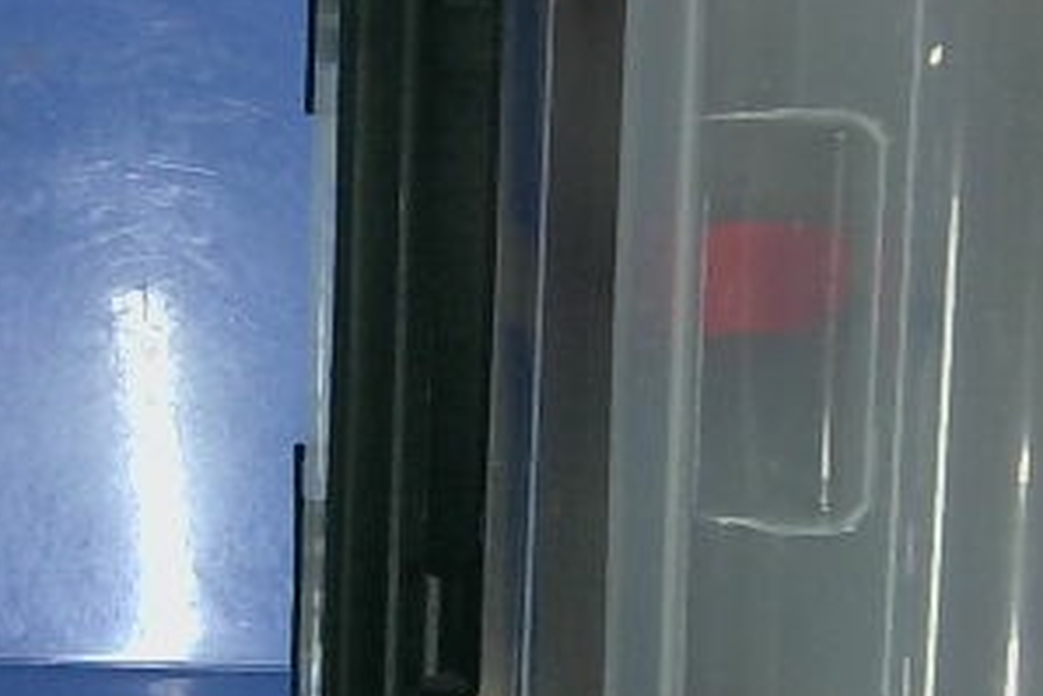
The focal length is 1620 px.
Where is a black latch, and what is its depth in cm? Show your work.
Pixel: (414, 12)
Edges: (335, 278), (492, 286)
Size in pixels = √((492 − 335)² + (286 − 278)²) = 157 px
Physical size ≈ 3.2 cm
Distance from the camera = focal length × physical size ÷ size in pixels = 1620 × 3.2 ÷ 157 = 33.0 cm
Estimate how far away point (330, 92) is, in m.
0.321
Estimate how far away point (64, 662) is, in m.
0.497
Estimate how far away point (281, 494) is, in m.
0.495
